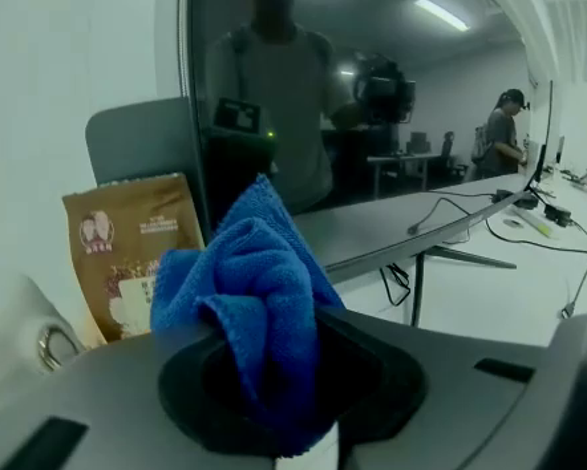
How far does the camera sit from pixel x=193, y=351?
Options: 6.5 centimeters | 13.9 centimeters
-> 6.5 centimeters
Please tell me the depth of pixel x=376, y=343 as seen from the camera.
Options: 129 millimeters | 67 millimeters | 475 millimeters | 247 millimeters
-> 67 millimeters
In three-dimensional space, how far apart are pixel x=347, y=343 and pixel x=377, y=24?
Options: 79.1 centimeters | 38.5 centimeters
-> 79.1 centimeters
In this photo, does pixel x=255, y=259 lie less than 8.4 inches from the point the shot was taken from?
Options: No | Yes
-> Yes
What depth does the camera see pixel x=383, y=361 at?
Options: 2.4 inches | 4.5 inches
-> 2.4 inches
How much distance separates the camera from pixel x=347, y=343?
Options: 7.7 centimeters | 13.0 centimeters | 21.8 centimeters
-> 7.7 centimeters
